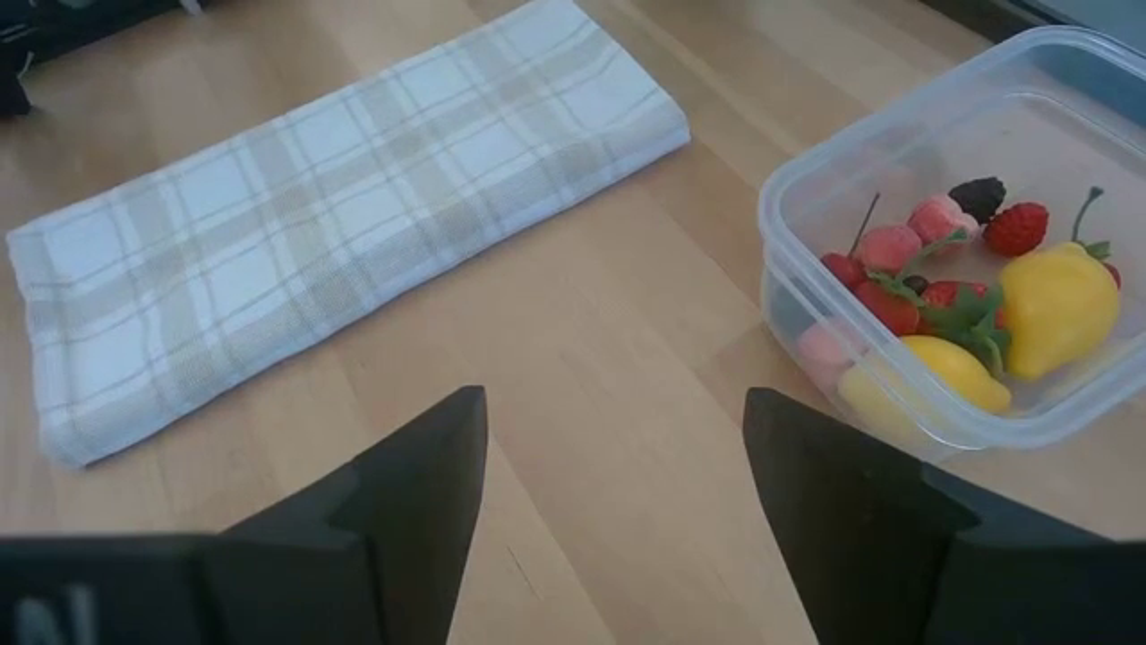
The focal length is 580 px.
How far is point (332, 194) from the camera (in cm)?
32.6
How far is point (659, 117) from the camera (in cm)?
32.4
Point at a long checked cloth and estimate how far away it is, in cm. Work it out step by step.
Location: (212, 266)
Opposite edges: (33, 355), (650, 80)
Span in the image = sqrt((650 - 33)**2 + (355 - 80)**2) = 676 px
Physical span ~ 35.6 cm
Distance from the camera = focal length * physical span / span in the image = 580 * 35.6 / 676 = 30.5 cm
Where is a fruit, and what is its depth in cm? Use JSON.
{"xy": [1016, 230], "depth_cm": 27.1}
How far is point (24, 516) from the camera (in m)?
0.27
